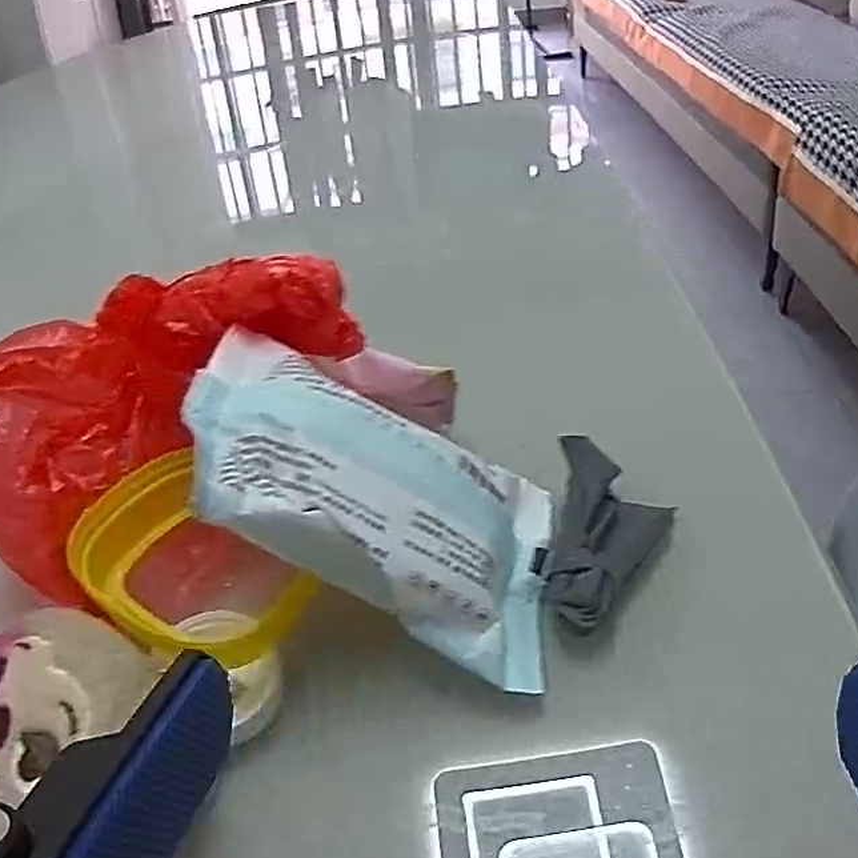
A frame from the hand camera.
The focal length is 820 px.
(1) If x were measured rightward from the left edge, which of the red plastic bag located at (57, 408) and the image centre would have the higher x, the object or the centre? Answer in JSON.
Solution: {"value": "the centre"}
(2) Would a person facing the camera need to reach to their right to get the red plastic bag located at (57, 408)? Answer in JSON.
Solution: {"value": "yes"}
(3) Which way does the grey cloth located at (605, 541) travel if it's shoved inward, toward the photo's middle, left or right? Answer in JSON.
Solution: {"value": "left"}
